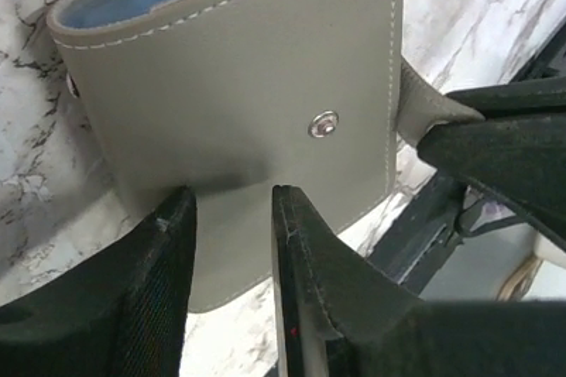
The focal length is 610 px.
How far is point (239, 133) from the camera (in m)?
0.140
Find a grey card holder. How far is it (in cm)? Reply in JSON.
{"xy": [229, 37], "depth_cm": 12.0}
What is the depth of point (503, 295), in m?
0.759
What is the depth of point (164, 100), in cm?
12.2
